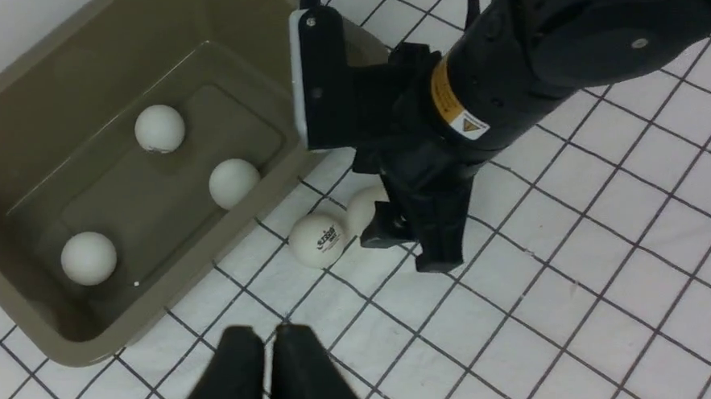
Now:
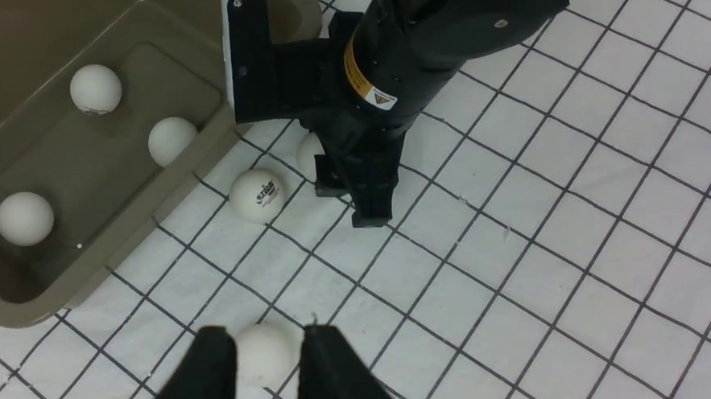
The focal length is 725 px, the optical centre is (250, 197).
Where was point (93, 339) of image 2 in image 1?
[147, 378]
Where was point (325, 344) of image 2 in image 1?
on the gripper
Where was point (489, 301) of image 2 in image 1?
[555, 358]
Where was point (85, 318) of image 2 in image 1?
[140, 357]
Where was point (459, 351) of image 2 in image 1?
out of view
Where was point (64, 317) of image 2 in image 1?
[119, 355]
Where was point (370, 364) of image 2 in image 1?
out of view
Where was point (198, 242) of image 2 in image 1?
[255, 285]
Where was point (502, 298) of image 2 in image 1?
[568, 355]
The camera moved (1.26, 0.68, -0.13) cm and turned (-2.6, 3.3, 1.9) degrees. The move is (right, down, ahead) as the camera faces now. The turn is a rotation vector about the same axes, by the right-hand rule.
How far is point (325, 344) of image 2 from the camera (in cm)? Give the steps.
Same point in image 1: it moves with the camera, so can't triangulate
Estimated depth ≈ 10.7 cm
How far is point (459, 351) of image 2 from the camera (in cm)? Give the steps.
Same point in image 1: out of view, so can't triangulate
Estimated depth ≈ 47.9 cm
